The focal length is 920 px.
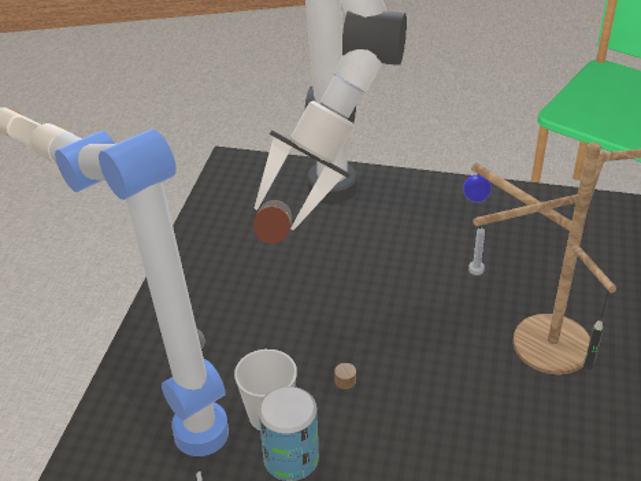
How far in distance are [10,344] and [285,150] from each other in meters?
1.698

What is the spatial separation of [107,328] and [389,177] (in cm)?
131.3

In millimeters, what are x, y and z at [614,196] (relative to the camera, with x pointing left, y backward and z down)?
(-522, -1632, -78)

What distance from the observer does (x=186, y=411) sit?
116.6 centimetres

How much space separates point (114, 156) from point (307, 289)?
57.4 centimetres

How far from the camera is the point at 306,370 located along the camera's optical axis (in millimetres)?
1345

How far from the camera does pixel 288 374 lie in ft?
4.127

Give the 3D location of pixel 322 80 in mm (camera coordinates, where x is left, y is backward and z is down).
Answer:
(-3, -1473, -256)

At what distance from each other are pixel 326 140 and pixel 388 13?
185 mm

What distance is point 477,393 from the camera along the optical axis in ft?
4.280

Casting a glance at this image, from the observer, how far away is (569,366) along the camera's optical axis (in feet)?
4.331

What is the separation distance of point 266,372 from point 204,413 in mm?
114

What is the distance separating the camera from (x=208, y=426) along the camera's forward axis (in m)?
1.224

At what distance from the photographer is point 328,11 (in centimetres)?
137.0

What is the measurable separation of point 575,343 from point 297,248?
0.479m

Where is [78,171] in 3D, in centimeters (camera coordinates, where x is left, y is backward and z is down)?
(29.0, -110.7, -8.2)

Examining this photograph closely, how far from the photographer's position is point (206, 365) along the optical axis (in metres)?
1.191

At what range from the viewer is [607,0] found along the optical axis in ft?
9.042
